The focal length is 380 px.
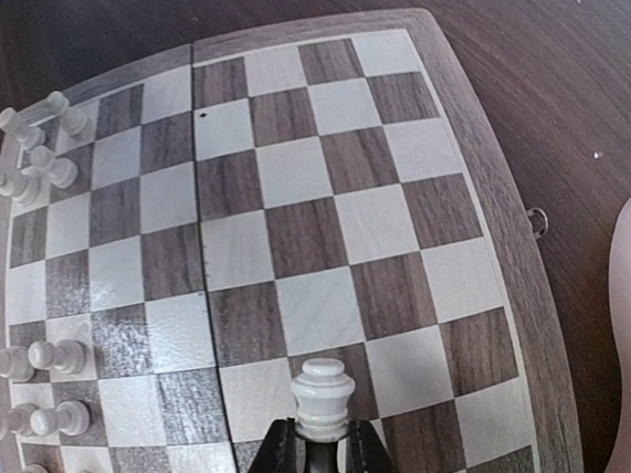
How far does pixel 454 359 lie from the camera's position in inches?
5.28

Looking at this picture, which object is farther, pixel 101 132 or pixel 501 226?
pixel 101 132

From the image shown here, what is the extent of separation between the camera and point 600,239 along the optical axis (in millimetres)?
169

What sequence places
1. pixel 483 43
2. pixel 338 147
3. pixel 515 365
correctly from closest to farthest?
pixel 515 365, pixel 338 147, pixel 483 43

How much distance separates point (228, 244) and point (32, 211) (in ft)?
0.40

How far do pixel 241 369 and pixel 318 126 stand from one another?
0.363 ft

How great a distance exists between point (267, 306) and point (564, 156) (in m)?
0.19

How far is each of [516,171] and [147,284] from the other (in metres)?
0.19

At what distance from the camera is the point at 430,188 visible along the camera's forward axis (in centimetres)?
15.6

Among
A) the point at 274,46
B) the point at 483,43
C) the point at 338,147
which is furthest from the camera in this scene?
the point at 483,43

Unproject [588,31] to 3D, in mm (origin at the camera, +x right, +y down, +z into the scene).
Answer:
(225, -169, 220)

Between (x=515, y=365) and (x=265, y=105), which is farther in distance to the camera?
(x=265, y=105)

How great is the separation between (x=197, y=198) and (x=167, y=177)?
2.0cm

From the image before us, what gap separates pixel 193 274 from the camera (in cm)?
14.9

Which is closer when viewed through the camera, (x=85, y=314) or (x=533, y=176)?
(x=85, y=314)

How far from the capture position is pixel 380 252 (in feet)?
0.49

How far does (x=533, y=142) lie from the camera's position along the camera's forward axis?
0.19 m

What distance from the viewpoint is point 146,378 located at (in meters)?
0.14

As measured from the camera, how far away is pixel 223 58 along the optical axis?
18.5 cm

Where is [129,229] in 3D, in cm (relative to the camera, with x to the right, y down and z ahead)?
(-8.5, -0.3, 15.7)

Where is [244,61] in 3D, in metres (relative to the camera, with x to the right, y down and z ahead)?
(-0.038, -0.093, 0.183)

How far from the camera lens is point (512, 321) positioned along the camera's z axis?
0.14 m

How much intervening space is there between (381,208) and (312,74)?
0.08 meters
